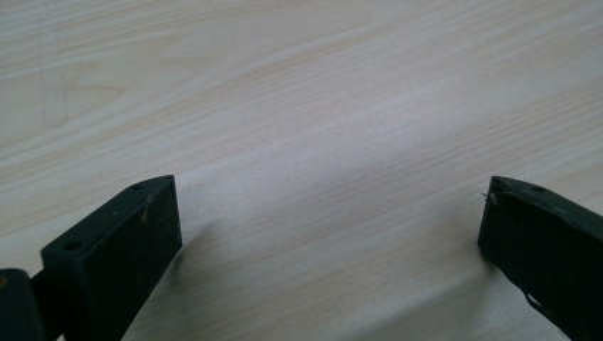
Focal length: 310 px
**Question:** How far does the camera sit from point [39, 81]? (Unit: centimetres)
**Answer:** 14.3cm

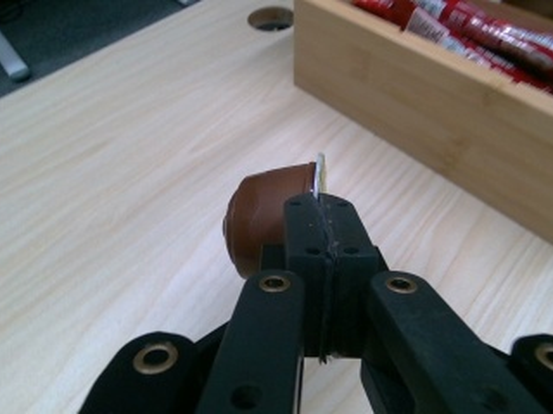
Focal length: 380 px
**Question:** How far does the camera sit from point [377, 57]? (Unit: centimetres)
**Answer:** 23.4cm

